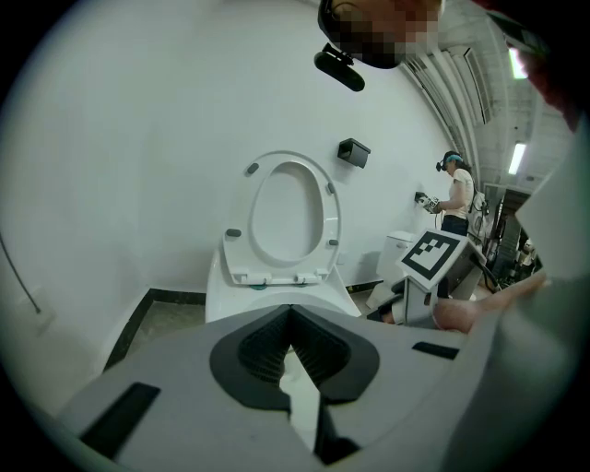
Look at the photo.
> Checking: how far is the surface at (216, 116) from my camera right now?
About 48.0 cm.
> Which one is more in the foreground, the surface at (303, 265) or the surface at (335, 159)?
The surface at (303, 265).
> Estimate the distance that separates the surface at (215, 170) and the surface at (216, 116).
About 26.6 cm.
